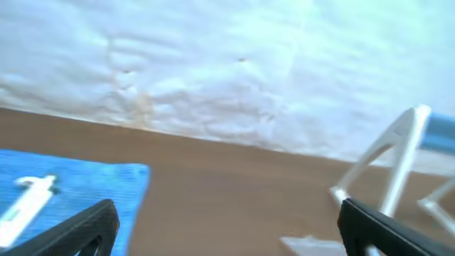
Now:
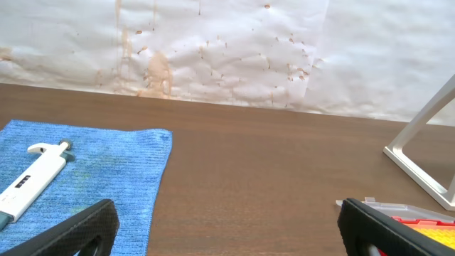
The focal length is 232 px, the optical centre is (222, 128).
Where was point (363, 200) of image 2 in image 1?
[304, 237]
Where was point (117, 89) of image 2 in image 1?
[101, 118]
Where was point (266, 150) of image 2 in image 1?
[231, 187]
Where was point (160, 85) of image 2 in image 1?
[141, 118]
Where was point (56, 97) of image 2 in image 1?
[41, 123]
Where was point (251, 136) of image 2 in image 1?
[219, 172]
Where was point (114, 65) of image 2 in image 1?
[100, 98]
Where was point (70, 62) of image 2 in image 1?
[58, 91]
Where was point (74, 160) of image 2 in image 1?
[58, 193]
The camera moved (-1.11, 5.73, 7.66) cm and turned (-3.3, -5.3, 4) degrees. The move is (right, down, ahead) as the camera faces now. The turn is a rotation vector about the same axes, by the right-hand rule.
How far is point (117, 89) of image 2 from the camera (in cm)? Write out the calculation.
Same point in image 1: (101, 118)
Lens distortion: small
With the camera's turn undone = (101, 118) rotated by (3.3, 5.3, -4) degrees = (126, 113)
Shift in y = 113 - 89 = 24 px
Pixels from centre = 113 - 128 = -15 px
Depth = (focal length × move down - pixels from centre × move ahead) / shift = (232 × 5.73 - (-15) × 7.66) / 24 = (1329.36 - (-114.9)) / 24 = 1444.26 / 24 = 60.2 cm
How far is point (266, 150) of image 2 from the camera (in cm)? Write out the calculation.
Same point in image 1: (231, 187)
Lens distortion: small
With the camera's turn undone = (231, 187) rotated by (3.3, 5.3, -4) degrees = (256, 172)
Shift in y = 172 - 150 = 22 px
Pixels from centre = 172 - 128 = 44 px
Depth = (focal length × move down - pixels from centre × move ahead) / shift = (232 × 5.73 - 44 × 7.66) / 22 = (1329.36 - 337.04) / 22 = 992.32 / 22 = 45.1 cm
